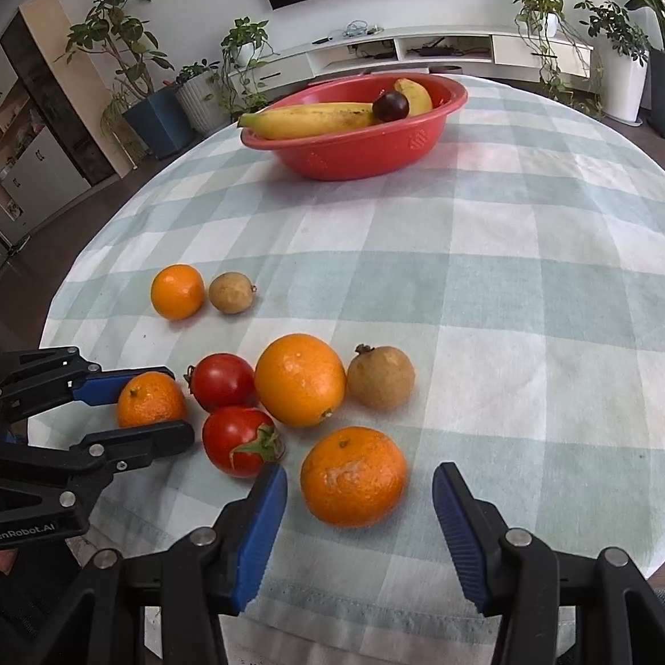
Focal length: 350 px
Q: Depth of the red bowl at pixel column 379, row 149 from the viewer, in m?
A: 0.204 meters
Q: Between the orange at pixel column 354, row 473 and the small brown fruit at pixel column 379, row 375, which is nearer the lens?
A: the orange
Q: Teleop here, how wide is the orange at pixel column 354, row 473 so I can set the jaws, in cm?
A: 3.6 centimeters
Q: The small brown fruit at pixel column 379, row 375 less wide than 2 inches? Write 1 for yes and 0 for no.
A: 1
